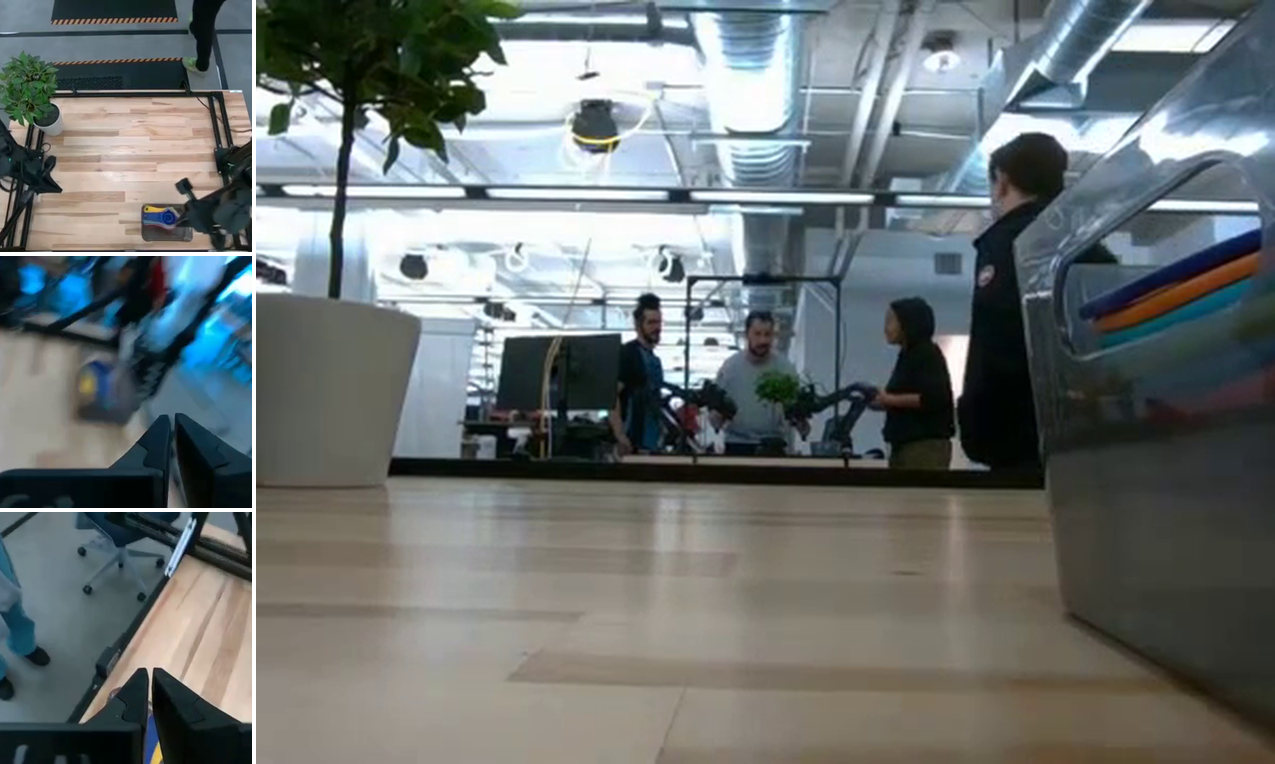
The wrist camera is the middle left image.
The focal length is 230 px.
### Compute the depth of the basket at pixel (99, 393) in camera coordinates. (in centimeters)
Roughly 46.0cm from the viewpoint.

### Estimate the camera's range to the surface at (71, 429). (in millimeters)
Roughly 441mm from the viewpoint.

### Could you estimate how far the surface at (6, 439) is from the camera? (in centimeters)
38.4cm, roughly.

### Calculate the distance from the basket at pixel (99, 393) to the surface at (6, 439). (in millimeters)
Around 175mm.

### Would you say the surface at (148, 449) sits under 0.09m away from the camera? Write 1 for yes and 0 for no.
1

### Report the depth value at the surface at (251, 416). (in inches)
It's about 88.7in away.

